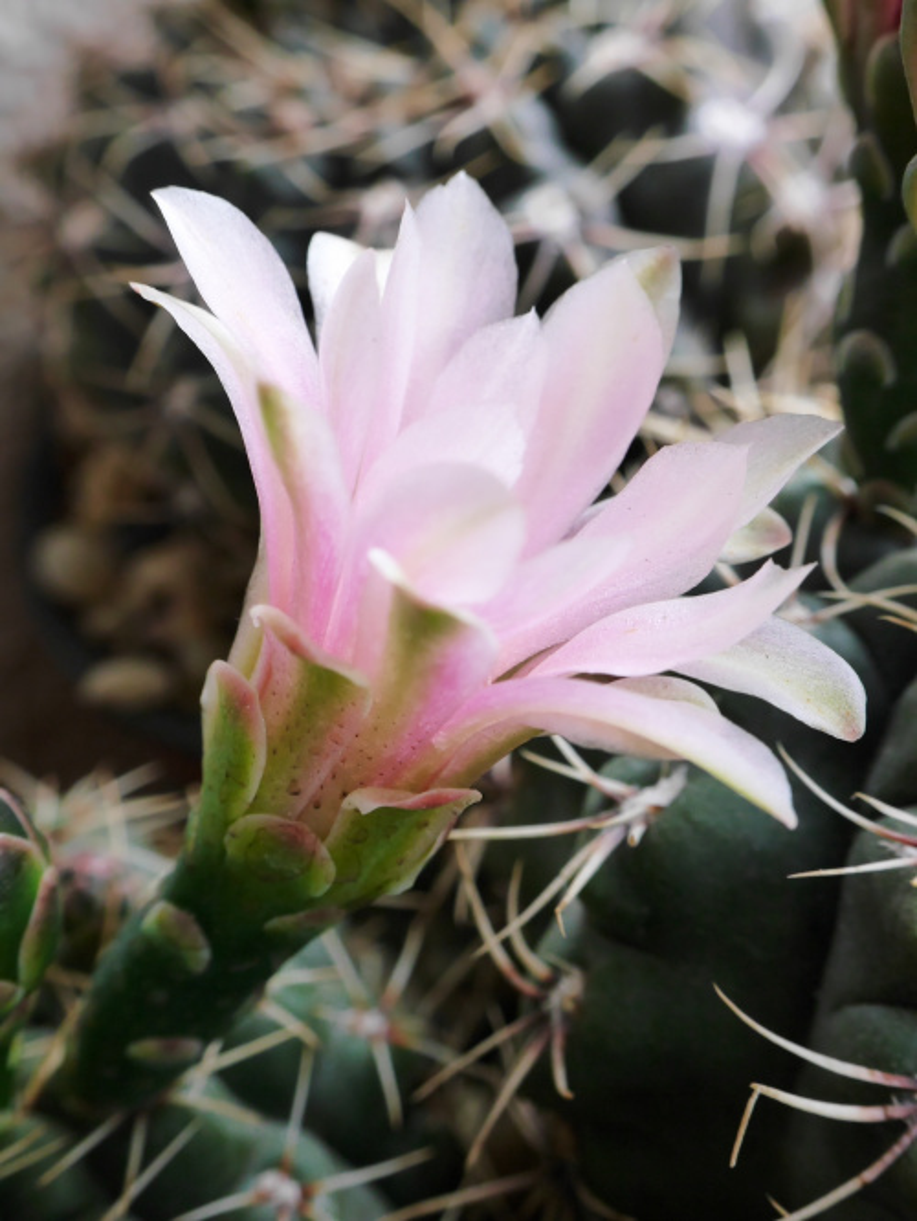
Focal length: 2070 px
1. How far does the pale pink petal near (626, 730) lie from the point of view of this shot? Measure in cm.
11.9 cm
